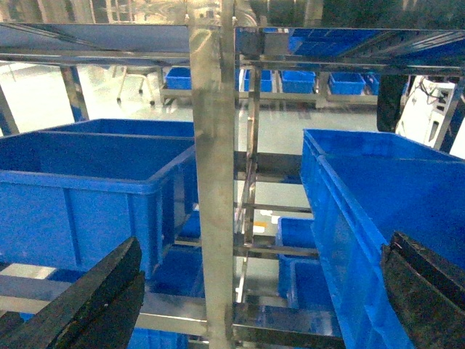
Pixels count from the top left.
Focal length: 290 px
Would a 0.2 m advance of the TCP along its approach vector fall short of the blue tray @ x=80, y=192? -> Yes
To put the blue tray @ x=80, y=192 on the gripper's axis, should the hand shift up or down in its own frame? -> Down
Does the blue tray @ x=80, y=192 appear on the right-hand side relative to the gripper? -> No
